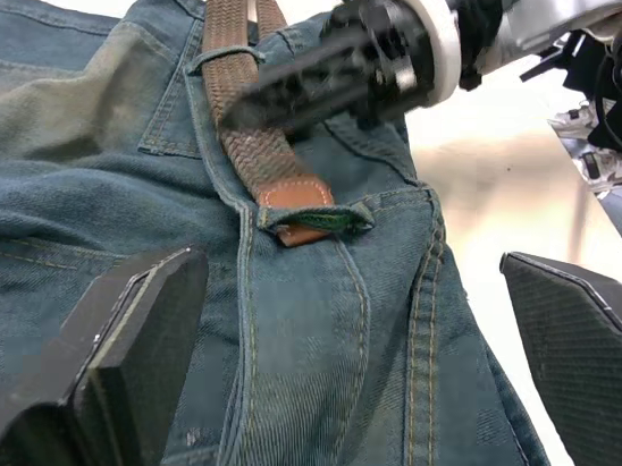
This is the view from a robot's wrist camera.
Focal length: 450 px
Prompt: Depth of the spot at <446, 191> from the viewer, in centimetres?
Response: 26.5 cm.

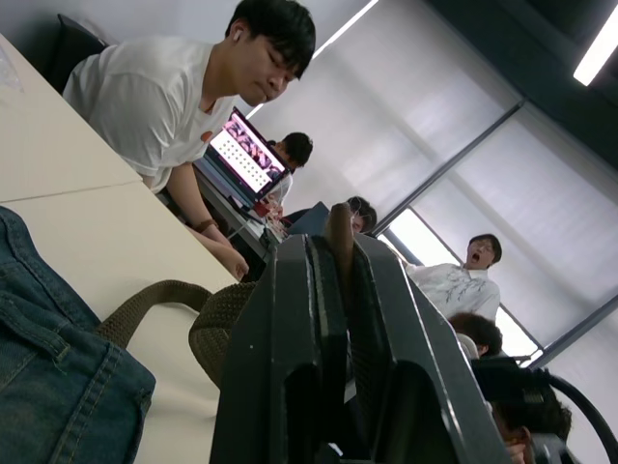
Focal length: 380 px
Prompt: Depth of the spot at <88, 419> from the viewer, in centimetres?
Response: 22.4 cm.

